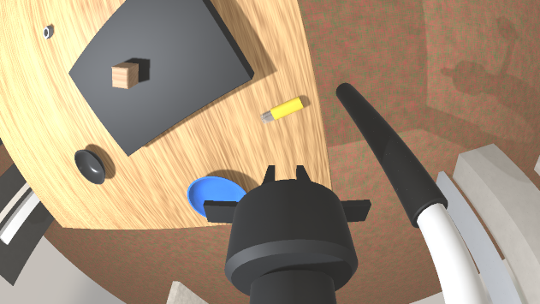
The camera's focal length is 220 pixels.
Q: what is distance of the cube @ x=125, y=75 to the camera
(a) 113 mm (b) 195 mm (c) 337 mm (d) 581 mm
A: b
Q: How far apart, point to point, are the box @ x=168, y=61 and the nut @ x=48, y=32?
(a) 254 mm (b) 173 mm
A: a
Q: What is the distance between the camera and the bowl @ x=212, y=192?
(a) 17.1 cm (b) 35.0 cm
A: b
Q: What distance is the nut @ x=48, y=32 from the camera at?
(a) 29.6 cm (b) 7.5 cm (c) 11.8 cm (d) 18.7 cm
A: d
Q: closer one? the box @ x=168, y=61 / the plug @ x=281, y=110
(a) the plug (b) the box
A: b
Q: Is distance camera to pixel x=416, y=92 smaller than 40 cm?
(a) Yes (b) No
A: b
